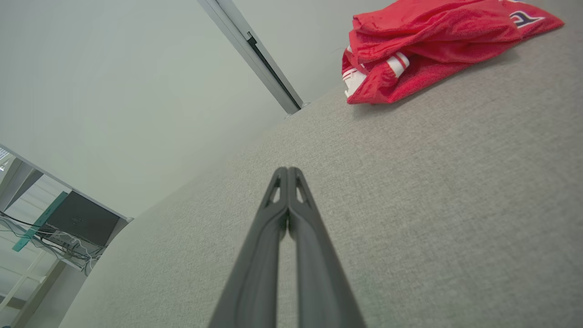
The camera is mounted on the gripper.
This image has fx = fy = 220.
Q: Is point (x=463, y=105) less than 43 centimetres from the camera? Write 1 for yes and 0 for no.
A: 1
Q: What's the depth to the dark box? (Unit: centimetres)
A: 173.0 centimetres
